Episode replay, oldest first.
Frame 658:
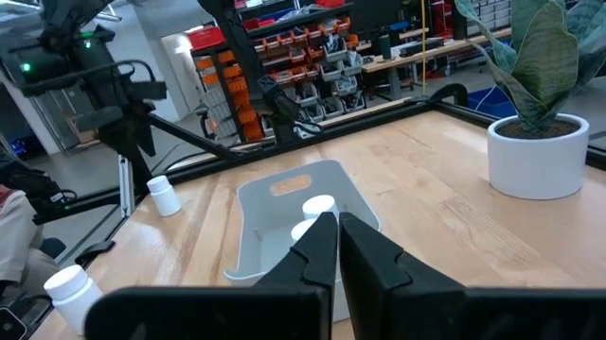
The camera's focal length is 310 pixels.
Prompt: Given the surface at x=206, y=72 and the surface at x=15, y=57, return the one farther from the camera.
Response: The surface at x=206, y=72.

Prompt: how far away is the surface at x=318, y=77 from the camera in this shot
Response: 2.33 metres.

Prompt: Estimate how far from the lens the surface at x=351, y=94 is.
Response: 2.43 metres.

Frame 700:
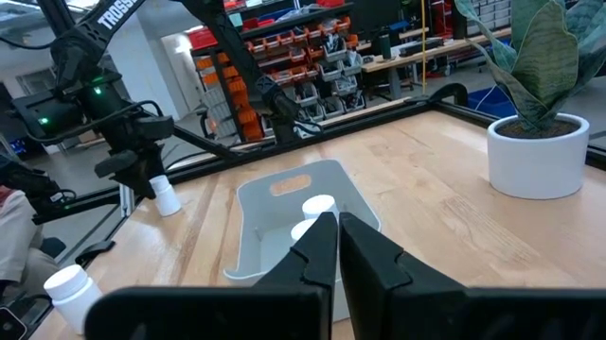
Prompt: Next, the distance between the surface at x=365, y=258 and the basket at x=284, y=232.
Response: 0.36 metres.

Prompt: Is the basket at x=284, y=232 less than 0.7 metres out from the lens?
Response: Yes.

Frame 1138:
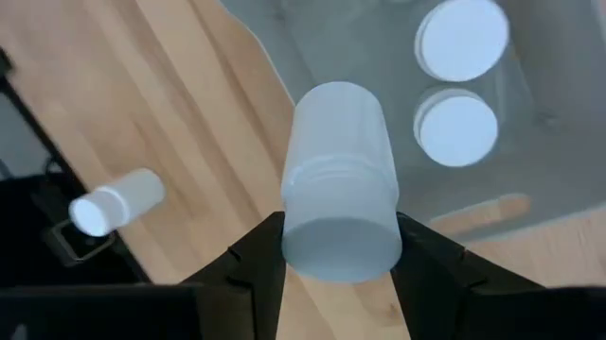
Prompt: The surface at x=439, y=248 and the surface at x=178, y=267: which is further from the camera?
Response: The surface at x=178, y=267.

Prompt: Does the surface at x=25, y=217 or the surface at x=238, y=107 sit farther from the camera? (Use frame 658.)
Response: The surface at x=238, y=107.

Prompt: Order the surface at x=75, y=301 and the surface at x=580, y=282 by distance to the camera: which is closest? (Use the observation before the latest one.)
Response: The surface at x=580, y=282.

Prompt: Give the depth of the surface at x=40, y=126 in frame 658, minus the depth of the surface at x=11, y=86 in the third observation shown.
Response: 3.86 metres.

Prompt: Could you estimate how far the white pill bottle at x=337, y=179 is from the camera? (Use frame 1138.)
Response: 0.09 metres.

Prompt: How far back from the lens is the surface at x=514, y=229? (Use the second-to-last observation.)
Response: 0.32 metres.

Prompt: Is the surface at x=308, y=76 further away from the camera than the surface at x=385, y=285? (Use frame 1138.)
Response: No.

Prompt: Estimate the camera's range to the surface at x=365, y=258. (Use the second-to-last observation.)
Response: 0.07 metres.

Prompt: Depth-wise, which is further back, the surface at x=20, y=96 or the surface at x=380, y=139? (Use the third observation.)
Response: The surface at x=20, y=96.

